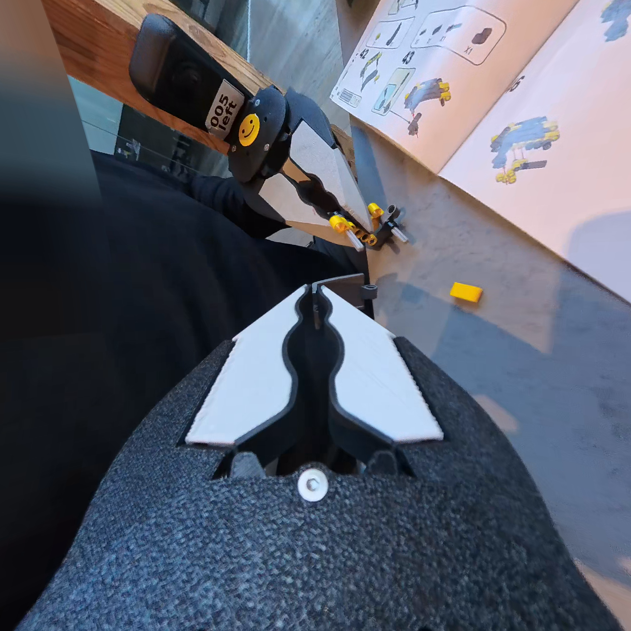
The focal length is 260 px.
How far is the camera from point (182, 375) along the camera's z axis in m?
0.226

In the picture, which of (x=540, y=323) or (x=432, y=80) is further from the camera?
(x=432, y=80)

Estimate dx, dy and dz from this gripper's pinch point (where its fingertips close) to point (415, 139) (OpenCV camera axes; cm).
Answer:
(6.4, -9.8, 1.6)

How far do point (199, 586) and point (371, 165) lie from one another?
260 mm

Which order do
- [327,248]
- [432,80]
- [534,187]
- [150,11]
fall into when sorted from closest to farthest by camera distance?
1. [534,187]
2. [432,80]
3. [327,248]
4. [150,11]

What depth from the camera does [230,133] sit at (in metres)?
0.234

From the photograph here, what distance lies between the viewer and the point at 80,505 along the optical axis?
17.9 cm

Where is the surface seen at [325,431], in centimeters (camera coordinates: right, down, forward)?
(1.1, 12.7, 29.1)

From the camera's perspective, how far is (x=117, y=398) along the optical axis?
198 mm

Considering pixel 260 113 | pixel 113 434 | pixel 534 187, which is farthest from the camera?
pixel 260 113

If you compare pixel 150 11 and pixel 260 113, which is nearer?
pixel 260 113

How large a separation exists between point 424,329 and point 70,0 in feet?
2.731

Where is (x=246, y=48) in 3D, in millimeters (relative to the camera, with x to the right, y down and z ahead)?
(-734, -2860, 2835)

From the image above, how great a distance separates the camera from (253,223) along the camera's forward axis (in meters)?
0.365

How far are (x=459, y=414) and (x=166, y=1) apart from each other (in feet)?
3.204

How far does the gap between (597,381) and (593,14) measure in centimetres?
15.7

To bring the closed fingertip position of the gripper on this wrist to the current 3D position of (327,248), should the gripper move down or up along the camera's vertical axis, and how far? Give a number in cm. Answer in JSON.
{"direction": "up", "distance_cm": 9.6}

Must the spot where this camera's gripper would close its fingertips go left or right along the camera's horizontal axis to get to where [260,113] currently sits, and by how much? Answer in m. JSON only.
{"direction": "left", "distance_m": 0.044}

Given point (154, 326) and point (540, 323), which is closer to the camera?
point (540, 323)

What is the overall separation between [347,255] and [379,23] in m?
0.238

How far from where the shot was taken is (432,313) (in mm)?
169

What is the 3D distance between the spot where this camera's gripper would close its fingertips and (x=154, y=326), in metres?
0.154

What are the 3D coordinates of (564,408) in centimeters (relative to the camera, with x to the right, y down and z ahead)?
(11.0, 4.1, 11.7)

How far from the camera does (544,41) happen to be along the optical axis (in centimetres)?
13.7

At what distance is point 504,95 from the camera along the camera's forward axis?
146 mm

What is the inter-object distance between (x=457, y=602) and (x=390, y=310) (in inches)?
6.53

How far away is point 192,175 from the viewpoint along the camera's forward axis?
16.58 inches
